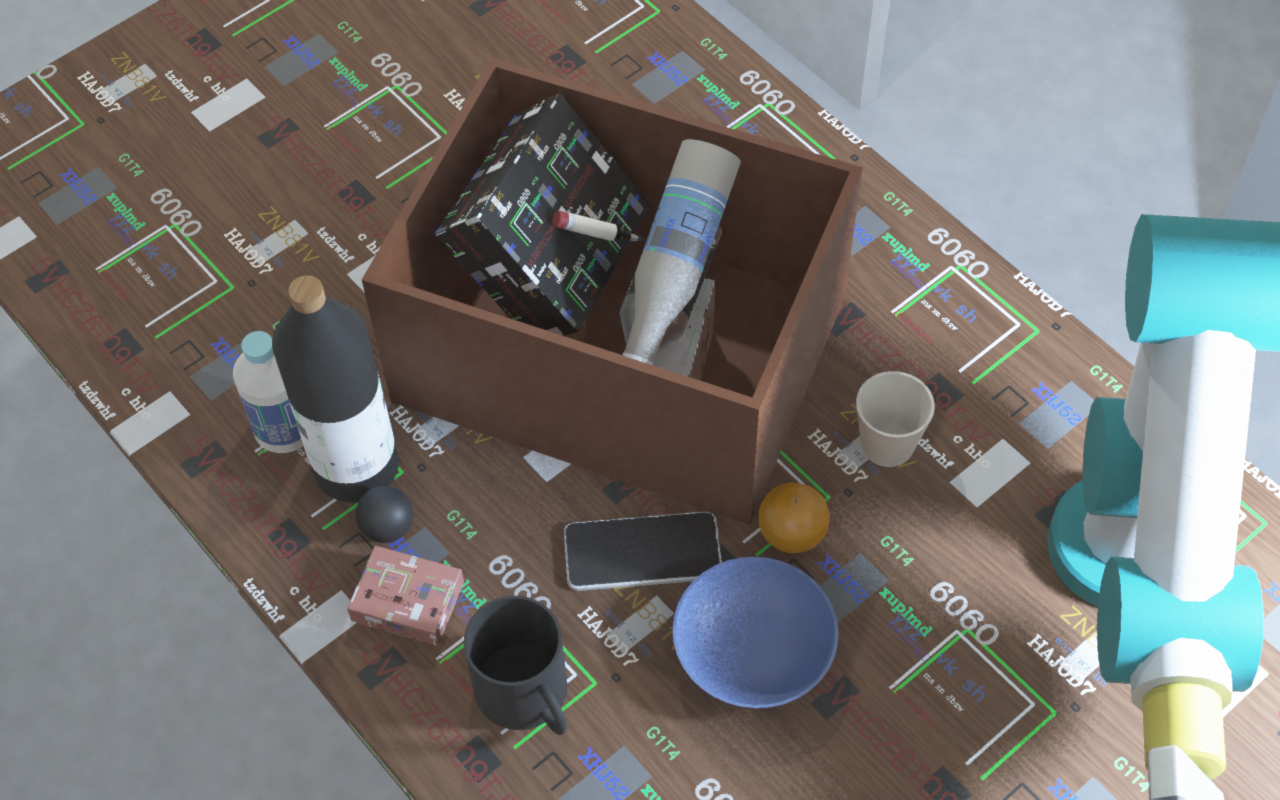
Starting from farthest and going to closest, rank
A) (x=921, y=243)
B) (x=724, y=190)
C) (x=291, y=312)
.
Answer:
(x=921, y=243) > (x=724, y=190) > (x=291, y=312)

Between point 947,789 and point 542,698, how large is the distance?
0.383 m

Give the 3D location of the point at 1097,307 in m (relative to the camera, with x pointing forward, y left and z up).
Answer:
(3.043, -0.744, 0.150)

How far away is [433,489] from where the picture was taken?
1.902 metres

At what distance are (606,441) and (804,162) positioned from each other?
0.338 m

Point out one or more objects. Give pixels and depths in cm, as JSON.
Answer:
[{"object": "bottle", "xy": [679, 242], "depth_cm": 176.9}, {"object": "cup", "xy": [893, 416], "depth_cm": 192.4}]

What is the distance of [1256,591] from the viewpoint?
5.163 ft

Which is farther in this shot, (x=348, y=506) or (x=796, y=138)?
(x=796, y=138)

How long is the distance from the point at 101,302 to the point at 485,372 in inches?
19.13

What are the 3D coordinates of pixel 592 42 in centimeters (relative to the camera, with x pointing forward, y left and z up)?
(222.1, 5.6, 42.4)

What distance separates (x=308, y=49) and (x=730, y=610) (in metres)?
0.883

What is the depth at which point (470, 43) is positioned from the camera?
7.294 ft

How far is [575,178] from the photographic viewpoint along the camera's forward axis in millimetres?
1866

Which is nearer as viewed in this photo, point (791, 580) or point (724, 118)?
point (791, 580)

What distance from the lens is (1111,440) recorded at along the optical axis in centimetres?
165.6

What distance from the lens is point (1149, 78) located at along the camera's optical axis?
330.0 centimetres

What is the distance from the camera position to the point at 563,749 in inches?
69.00

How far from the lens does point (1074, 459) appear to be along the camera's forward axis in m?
1.910
